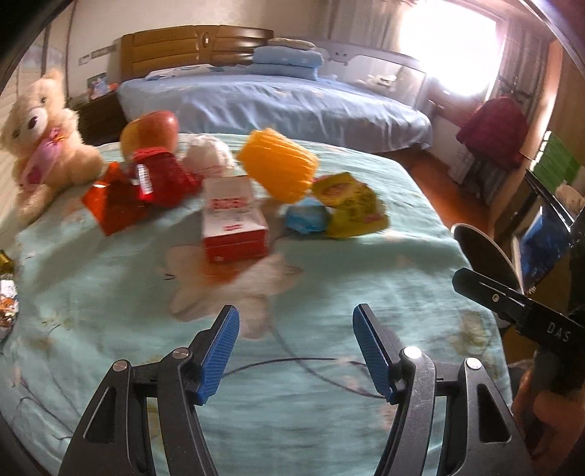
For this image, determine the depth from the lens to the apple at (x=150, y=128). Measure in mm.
From the viewpoint of this photo, the apple at (x=150, y=128) is 212 mm away.
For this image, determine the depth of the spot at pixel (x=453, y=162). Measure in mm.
From the viewpoint of this photo, the spot at pixel (x=453, y=162) is 1800 mm away.
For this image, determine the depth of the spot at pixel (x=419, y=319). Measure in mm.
From the viewpoint of this photo, the spot at pixel (x=419, y=319) is 168 mm away.
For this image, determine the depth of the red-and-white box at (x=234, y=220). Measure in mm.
From the viewpoint of this photo, the red-and-white box at (x=234, y=220) is 172 mm away.
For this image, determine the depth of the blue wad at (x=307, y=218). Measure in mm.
From the viewpoint of this photo, the blue wad at (x=307, y=218) is 205 mm away.
